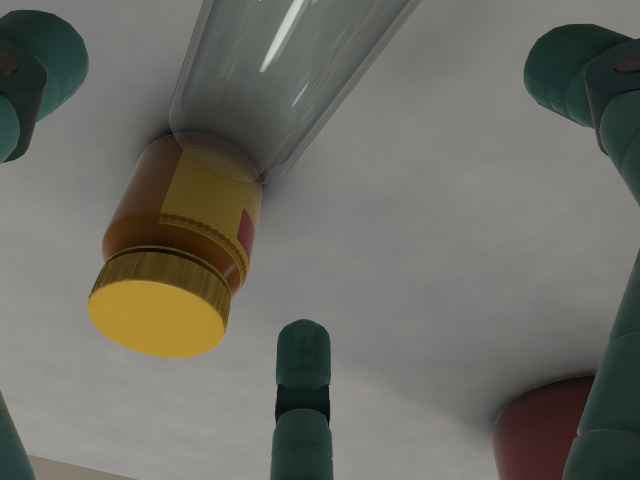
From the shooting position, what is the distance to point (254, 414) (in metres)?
0.496

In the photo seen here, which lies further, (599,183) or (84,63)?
(599,183)

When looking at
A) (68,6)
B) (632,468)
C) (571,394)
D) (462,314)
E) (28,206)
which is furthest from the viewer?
(571,394)

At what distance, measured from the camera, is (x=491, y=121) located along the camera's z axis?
250 mm

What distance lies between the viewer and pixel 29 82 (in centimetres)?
9.3

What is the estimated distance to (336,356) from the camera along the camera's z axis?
41.3 centimetres

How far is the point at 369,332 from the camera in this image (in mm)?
386

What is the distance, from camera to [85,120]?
0.260 metres

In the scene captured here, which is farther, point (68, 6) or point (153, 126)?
point (153, 126)

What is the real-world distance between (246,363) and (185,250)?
23.2 cm

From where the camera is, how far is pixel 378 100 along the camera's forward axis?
24.5 centimetres

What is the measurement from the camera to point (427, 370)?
422mm

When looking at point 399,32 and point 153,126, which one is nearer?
point 399,32

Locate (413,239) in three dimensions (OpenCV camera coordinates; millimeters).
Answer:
(57, 0, 312)

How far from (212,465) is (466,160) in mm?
491

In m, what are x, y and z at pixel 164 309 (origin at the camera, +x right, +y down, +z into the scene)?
(-0.064, 0.029, 0.212)

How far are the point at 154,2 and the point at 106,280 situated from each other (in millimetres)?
117

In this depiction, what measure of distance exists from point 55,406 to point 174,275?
0.389 m

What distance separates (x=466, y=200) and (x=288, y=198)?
0.100 m

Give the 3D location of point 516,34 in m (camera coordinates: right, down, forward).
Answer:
(0.084, -0.087, 0.219)

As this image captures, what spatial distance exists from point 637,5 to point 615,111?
0.158m

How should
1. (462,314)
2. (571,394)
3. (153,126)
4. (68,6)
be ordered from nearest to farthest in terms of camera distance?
(68,6), (153,126), (462,314), (571,394)

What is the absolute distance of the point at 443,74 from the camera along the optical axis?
0.234 metres
